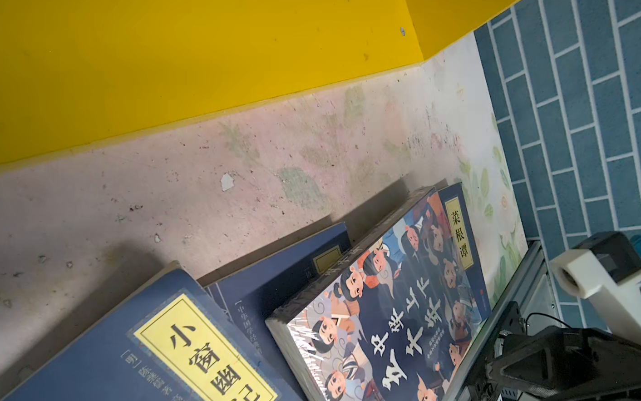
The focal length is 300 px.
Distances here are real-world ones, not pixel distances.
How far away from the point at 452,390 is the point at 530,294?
32.6 cm

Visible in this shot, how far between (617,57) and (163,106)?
655 millimetres

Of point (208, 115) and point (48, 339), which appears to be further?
point (208, 115)

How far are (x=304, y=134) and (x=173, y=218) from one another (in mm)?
132

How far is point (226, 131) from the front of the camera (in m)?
0.242

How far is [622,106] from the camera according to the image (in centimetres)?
50.0

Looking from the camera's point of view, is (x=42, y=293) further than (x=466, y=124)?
No

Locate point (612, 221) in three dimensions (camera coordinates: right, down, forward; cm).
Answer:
(54.9, 3.7, 54.1)

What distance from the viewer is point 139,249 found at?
19.1cm

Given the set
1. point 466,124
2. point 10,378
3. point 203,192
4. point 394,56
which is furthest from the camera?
point 466,124

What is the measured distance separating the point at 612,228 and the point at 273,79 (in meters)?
0.668

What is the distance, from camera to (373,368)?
0.751ft

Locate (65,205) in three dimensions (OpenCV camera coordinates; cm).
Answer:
(-13.7, 0.4, 17.6)

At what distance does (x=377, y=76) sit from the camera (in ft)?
1.219

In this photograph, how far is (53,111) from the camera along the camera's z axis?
0.573 feet

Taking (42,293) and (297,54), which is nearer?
(42,293)

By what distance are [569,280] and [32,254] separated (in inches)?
13.40

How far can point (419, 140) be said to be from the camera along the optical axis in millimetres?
405

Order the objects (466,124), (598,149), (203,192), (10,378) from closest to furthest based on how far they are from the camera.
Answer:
(10,378) < (203,192) < (466,124) < (598,149)

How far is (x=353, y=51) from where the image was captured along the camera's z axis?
334mm

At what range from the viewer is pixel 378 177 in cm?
34.0

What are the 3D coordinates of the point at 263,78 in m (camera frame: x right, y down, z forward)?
(-0.044, -0.086, 0.259)

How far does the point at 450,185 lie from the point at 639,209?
40.2 centimetres
